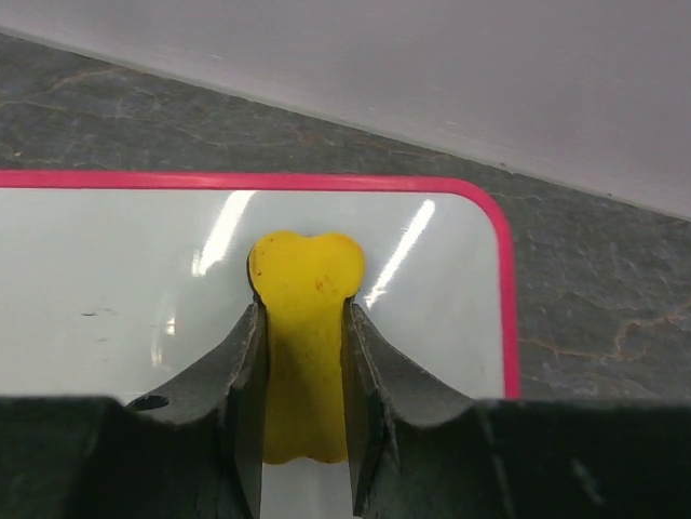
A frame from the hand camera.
Input: Estimate the camera's range to the yellow eraser at pixel (307,265). (in centimetres) Return JSON.
Output: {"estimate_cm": 14.3}
Input: Find the depth of the surface at (171,348). (in centimetres) Return JSON.
Output: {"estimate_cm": 15.1}
Input: Estimate how far from the lens the surface at (312,97) is. (in centimetres) Return JSON.
Output: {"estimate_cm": 48.3}
Input: Depth reading at the surface at (672,161), in centimetres? Return JSON.
Output: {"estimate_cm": 44.5}
Input: What's the range from the camera to the surface at (661,291), in centimetres? Return JSON.
Output: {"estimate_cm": 40.2}
Input: what is distance of the surface at (651,381) to the camera
(in centimetres) Return JSON.
Output: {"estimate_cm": 35.2}
Input: In this picture, how far from the camera is the surface at (525,110), in centimetres? Return JSON.
Output: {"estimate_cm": 44.3}
